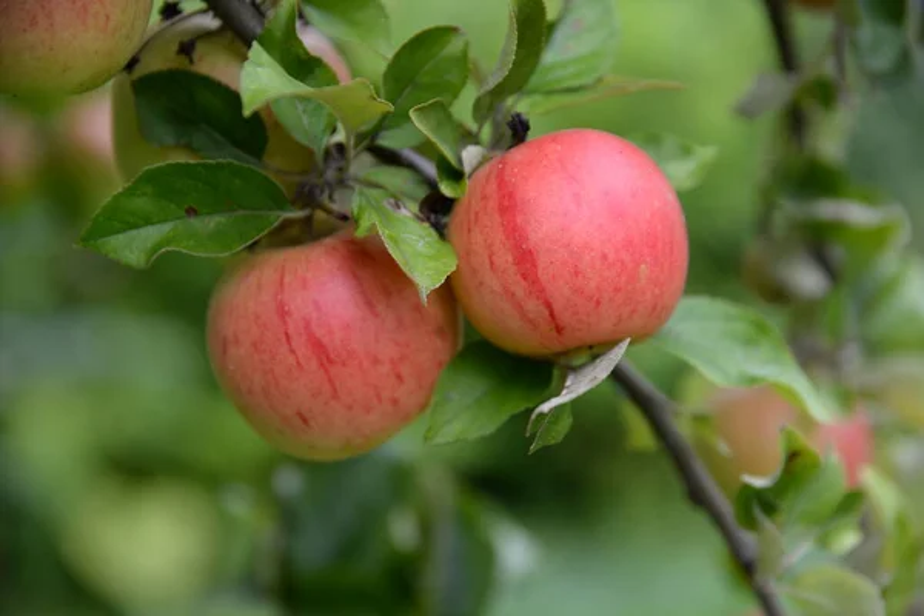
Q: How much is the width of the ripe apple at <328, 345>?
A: about 0.07 meters
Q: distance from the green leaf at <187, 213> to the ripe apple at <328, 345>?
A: about 0.05 meters
